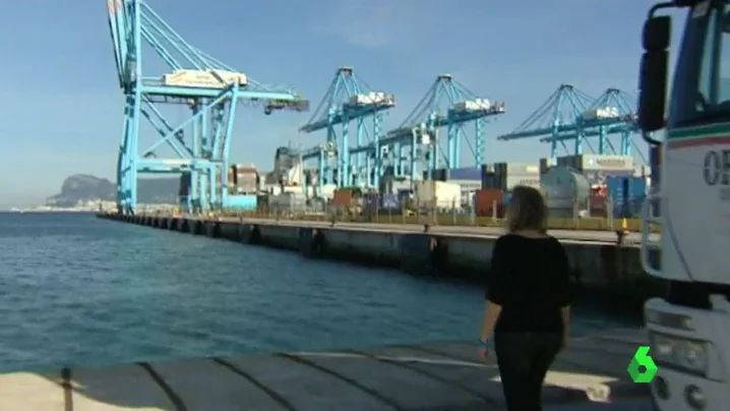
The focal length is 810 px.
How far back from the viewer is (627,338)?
8281mm

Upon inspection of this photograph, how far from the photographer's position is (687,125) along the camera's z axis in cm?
386

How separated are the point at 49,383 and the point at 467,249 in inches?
827

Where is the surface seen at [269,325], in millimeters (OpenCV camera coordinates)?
(-1890, 2375, 16047)

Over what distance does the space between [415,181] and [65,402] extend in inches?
2438

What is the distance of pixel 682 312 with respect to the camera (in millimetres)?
3621

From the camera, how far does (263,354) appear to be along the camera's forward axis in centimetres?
740

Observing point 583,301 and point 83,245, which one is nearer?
point 583,301

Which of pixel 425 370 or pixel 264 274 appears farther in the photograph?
pixel 264 274

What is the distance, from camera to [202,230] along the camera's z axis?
66875mm

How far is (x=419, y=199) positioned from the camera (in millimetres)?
52031

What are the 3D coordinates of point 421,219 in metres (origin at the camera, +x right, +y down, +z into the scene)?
(2.83, 0.69, 40.47)

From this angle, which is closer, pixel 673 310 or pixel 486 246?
pixel 673 310

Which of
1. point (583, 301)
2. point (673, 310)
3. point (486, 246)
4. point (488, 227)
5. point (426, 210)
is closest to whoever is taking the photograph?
point (673, 310)

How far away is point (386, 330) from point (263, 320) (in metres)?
2.73

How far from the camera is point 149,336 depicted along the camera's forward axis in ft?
47.5

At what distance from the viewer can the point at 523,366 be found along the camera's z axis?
3.92m

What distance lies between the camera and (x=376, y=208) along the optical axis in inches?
2051

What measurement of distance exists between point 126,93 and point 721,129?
3117 inches

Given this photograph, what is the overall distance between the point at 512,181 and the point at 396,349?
4819 cm

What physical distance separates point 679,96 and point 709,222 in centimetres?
76

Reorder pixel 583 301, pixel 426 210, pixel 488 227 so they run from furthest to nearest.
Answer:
pixel 426 210
pixel 488 227
pixel 583 301

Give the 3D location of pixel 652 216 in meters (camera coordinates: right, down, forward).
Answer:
(1.48, 0.06, 4.17)
